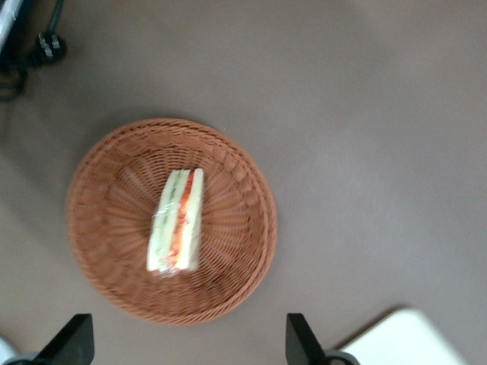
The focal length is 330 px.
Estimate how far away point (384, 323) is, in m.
0.519
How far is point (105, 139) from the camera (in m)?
0.428
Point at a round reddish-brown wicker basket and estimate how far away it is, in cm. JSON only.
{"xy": [235, 282], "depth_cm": 48.0}
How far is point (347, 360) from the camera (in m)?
0.108
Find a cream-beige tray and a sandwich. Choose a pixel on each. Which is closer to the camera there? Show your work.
Cream-beige tray: at (414, 342), depth: about 52.3 cm
Sandwich: at (177, 220), depth: about 41.2 cm
Compare the depths: 41.2 < 52.3
Closer: sandwich
